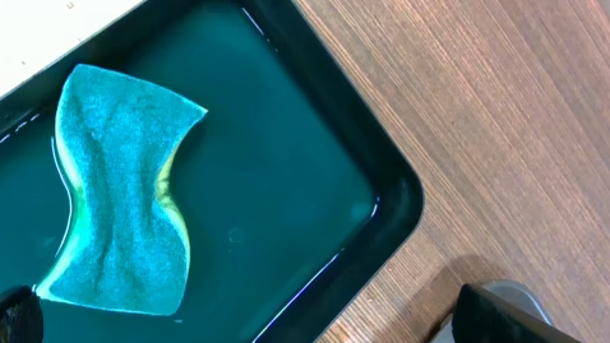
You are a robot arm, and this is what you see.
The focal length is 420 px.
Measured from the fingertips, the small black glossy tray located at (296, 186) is 167 mm away.
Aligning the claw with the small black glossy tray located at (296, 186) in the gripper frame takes 31 mm right and 55 mm down.
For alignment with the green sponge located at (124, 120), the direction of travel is left.
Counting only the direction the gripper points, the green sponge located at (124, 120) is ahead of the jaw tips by 114 mm.
